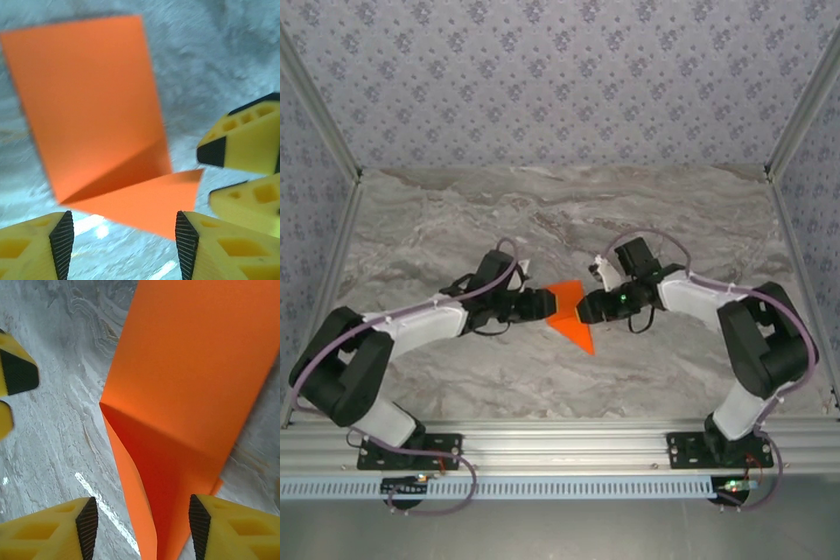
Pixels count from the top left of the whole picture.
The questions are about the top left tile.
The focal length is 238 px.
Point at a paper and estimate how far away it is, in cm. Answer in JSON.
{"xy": [88, 99], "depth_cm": 15.0}
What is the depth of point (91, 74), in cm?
15.1
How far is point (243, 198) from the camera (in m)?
0.120
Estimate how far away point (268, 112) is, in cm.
16.0
